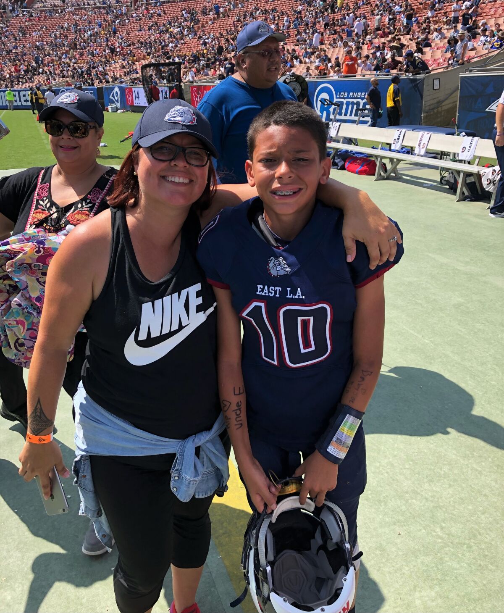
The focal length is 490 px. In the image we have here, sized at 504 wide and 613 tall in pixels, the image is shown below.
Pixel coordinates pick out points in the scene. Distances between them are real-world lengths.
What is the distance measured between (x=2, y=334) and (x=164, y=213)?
1.08 meters

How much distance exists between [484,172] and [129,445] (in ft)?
24.4

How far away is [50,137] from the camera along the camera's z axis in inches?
91.2

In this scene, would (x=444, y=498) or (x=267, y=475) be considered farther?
(x=444, y=498)

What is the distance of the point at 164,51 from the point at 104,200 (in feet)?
149

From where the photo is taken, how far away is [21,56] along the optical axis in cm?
5025

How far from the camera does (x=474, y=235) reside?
6344 millimetres

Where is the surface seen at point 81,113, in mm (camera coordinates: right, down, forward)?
(-769, -870, 2201)

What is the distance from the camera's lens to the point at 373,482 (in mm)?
2652

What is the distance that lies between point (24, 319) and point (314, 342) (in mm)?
1219

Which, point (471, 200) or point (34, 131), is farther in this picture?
point (34, 131)

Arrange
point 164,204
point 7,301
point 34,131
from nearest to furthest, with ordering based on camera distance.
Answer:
1. point 164,204
2. point 7,301
3. point 34,131

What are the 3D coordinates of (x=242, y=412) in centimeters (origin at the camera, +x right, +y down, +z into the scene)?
(-3, 37, 173)

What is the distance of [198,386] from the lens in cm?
168

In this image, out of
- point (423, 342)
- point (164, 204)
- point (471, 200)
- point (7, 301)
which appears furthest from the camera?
point (471, 200)

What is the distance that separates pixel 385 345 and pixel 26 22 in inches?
2656

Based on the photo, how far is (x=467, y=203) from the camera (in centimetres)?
785

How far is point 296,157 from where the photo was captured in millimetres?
1552

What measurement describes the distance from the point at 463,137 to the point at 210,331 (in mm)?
7994

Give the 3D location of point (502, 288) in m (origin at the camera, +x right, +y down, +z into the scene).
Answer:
(2.47, -0.18, 4.81)

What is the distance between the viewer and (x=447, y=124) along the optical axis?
16.5 m

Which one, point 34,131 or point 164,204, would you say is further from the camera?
point 34,131

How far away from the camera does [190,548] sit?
1866 millimetres
